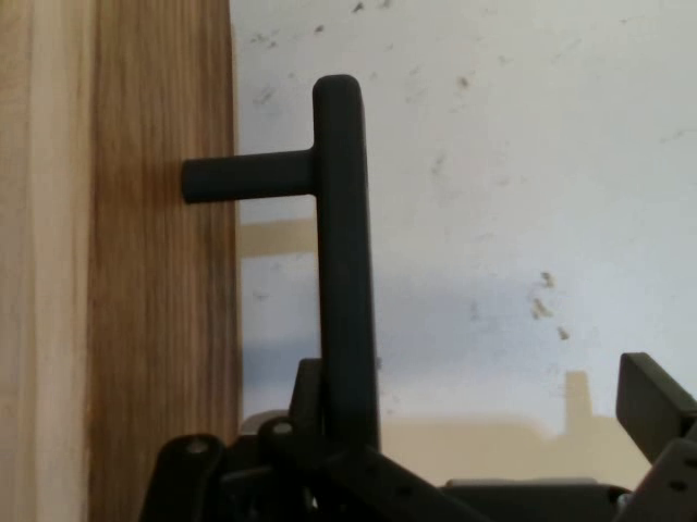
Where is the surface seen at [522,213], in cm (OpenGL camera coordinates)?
(6.5, 1.8, -24.9)

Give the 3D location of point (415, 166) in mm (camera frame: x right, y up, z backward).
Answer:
(26, 37, -259)

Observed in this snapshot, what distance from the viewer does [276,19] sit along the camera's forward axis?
281 mm

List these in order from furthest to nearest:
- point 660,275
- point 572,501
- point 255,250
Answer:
point 255,250
point 660,275
point 572,501

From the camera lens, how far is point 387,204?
25.8 centimetres

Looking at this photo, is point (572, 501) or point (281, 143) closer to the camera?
point (572, 501)

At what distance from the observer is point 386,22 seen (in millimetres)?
272

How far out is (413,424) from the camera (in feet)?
0.793

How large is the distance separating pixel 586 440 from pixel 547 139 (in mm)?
111

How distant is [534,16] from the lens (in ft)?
0.859

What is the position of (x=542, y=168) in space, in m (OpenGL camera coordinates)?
(0.073, 0.035, -0.250)

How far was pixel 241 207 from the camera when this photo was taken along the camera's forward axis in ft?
0.881

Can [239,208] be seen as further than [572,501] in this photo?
Yes

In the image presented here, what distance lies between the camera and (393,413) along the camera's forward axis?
24.4cm

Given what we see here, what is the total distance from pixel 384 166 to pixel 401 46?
0.051 meters

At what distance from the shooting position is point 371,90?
268 mm

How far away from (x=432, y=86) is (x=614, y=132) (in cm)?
7.1

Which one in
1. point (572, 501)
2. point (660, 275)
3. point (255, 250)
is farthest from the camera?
point (255, 250)

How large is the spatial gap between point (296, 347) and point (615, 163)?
0.454ft

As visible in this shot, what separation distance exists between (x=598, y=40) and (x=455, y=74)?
0.055 metres

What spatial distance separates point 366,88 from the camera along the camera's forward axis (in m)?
0.269

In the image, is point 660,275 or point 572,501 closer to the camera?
point 572,501

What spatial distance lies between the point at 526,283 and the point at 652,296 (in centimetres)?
4.3
